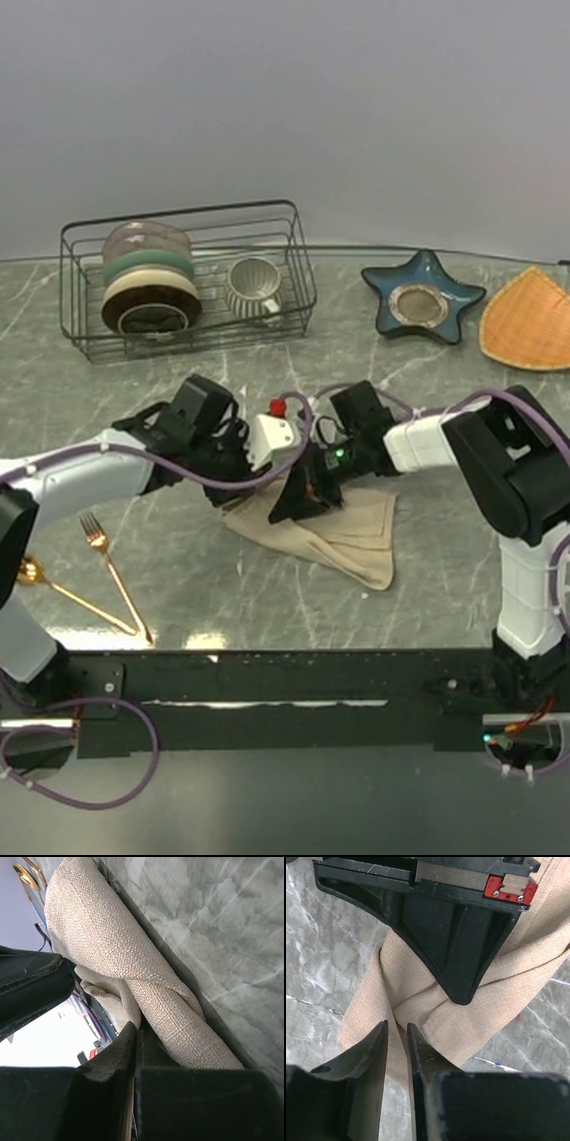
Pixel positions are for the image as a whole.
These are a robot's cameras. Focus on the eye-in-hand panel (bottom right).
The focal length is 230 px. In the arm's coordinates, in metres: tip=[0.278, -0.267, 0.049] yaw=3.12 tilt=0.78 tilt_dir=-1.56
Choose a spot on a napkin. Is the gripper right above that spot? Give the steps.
Napkin: at (490, 1005)
Where the gripper would land: (400, 1018)
Error right in the image: about 0.067 m
Error up in the image: about 0.012 m
Image right, in the arm's axes = (cos(yaw), sin(yaw)) = (cos(3.12), sin(3.12)) = (-1.000, 0.022)
Image up, in the arm's axes = (-sin(yaw), cos(yaw)) = (-0.022, -1.000)
Move = error right * image right + error up * image up = 0.067 * (-1.000, 0.022) + 0.012 * (-0.022, -1.000) = (-0.067, -0.011) m
Goal = tip + move = (0.278, -0.267) + (-0.067, -0.011) = (0.211, -0.278) m
Distance to move = sqrt((-0.067)^2 + (-0.011)^2) = 0.068 m
Lined up (within 0.02 m)? 0.068 >= 0.02, so no
